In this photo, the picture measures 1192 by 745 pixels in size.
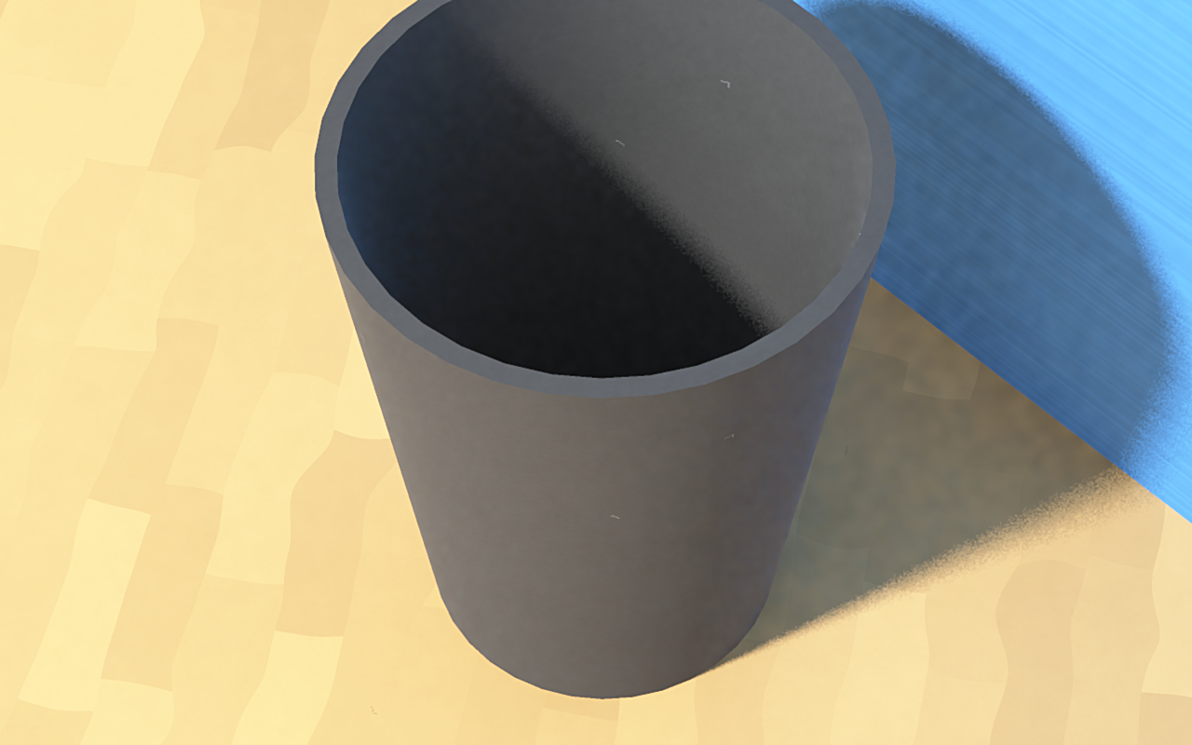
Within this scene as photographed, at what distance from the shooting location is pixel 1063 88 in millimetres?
449

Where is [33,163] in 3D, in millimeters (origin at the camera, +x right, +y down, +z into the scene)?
(-96, -36, 536)

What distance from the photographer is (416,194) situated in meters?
0.45

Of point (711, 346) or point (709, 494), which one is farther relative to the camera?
point (711, 346)

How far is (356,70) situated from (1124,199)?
4.52 inches

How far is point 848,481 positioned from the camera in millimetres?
498

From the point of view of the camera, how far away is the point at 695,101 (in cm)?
44.8

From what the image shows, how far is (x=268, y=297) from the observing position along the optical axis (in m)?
0.52

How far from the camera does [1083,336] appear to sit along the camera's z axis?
48.4 cm

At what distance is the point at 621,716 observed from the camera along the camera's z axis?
1.552ft

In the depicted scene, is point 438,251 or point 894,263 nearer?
point 438,251

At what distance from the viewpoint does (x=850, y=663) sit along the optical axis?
47.8cm

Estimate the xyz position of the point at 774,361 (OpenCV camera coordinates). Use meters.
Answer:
(0.023, -0.001, 0.396)

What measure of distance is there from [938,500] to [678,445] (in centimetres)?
10.2

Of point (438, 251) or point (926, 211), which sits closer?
point (438, 251)

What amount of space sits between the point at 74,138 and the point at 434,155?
11.6 cm
